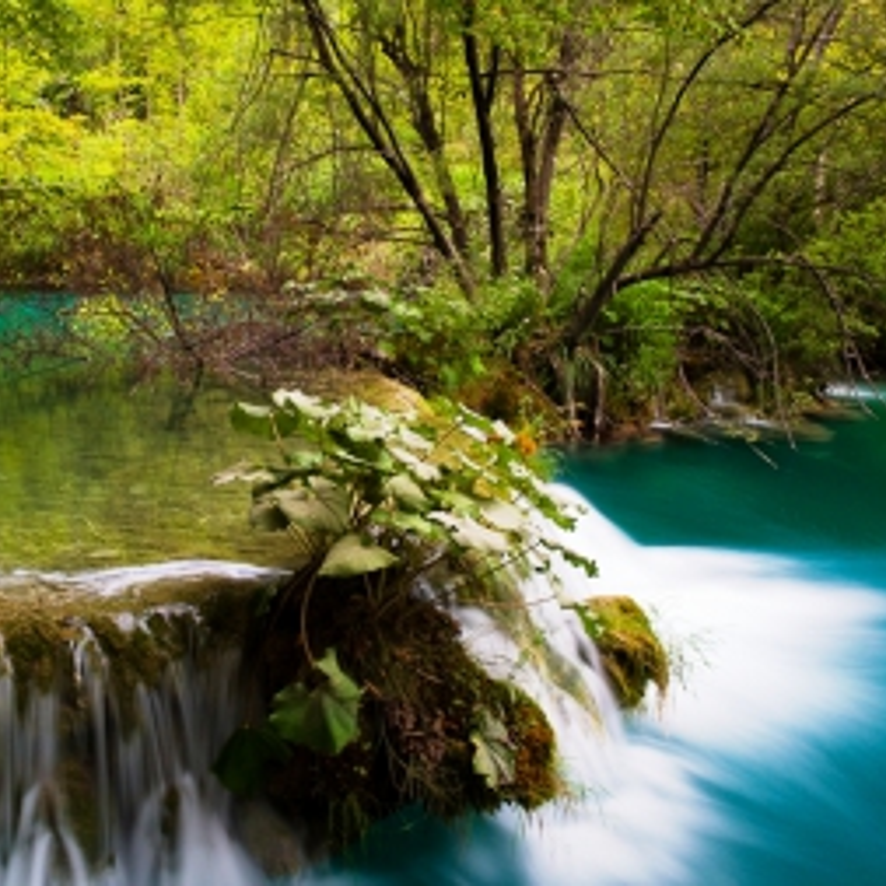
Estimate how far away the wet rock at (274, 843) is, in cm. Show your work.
Endpoints: (240, 803), (298, 874)
Physical size: about 34.2 cm
Apparent size = sqrt((298 - 240)^2 + (874 - 803)^2) = 92 px
Focal length: about 1010 px
Distance = focal length * physical size / apparent size = 1010 * 34.2 / 92 = 375.5 cm
